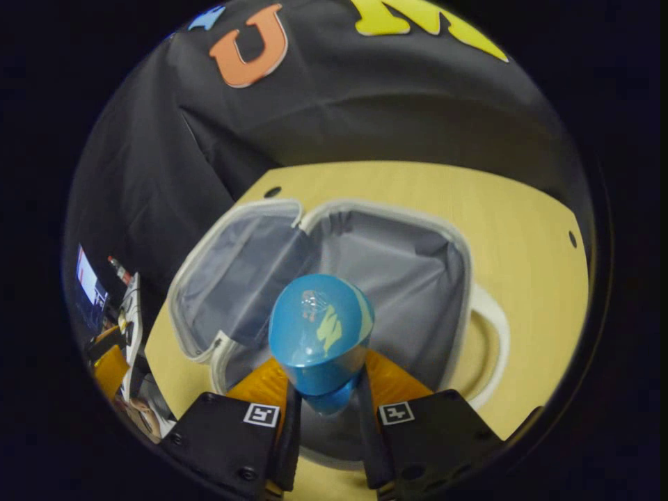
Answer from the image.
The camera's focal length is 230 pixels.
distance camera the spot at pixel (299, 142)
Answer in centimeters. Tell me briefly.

Maybe 63 cm.

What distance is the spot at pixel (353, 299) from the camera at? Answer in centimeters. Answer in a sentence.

The spot at pixel (353, 299) sits about 8 cm away.

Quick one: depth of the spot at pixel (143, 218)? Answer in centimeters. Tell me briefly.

77 cm, roughly.

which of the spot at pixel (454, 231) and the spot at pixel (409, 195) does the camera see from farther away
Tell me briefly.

The spot at pixel (409, 195), by depth.

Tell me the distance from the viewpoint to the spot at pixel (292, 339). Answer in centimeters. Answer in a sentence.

The depth is 7 cm.

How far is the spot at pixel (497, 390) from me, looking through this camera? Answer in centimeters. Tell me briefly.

About 16 cm from the camera.

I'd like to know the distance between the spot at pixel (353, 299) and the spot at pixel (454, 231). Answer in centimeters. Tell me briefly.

About 23 cm apart.

